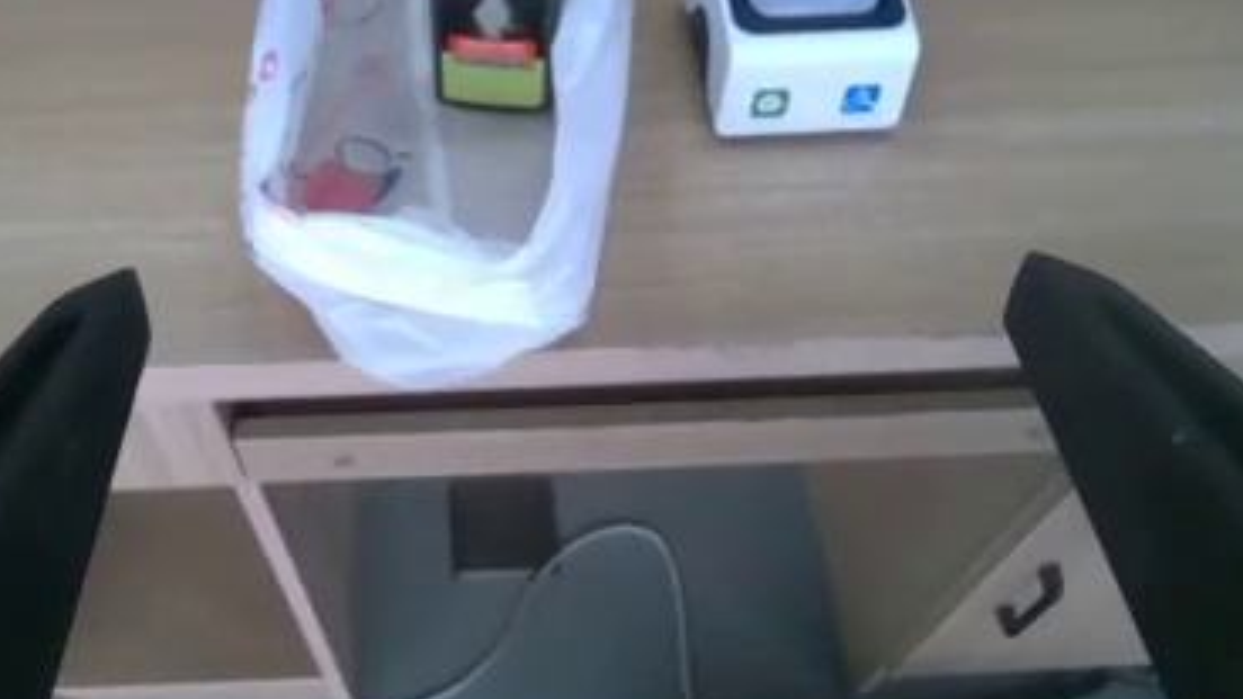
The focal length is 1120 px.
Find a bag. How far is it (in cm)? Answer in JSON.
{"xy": [450, 292], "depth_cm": 43.5}
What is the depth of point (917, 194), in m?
0.547
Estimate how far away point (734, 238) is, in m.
0.534
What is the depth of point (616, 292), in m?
0.515
